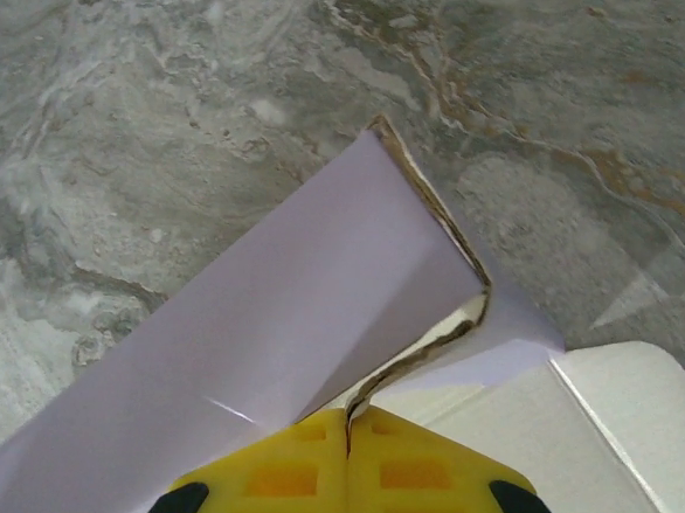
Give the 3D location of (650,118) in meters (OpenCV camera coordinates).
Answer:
(0.130, -0.058, 0.191)

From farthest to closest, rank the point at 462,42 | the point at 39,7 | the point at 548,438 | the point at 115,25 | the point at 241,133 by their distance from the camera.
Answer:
the point at 39,7
the point at 115,25
the point at 241,133
the point at 462,42
the point at 548,438

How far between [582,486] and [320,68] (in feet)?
0.830

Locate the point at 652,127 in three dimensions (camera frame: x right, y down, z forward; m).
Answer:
(0.130, -0.054, 0.190)

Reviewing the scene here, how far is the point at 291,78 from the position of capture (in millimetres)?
288

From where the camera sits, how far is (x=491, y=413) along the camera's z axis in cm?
19.3

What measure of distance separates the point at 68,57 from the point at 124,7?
0.250 feet

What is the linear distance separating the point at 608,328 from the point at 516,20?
15.6cm

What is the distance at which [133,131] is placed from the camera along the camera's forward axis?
0.352 metres

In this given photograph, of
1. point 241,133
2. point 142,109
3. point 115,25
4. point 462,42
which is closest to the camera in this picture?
point 462,42

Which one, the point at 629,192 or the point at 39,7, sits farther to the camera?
the point at 39,7

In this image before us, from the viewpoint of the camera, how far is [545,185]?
20.4 centimetres

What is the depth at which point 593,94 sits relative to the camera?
203 millimetres

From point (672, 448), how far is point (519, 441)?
53mm

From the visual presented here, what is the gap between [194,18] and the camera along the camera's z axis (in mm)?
348

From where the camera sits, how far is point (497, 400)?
0.193 meters

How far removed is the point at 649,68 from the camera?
19.5 cm

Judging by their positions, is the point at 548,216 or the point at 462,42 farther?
the point at 462,42

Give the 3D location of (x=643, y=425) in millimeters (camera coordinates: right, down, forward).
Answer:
(113, 64, 169)

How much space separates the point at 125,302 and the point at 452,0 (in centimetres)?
27.9

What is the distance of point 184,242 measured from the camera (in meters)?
0.300

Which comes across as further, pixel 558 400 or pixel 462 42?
pixel 462 42

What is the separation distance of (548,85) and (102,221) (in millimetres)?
313
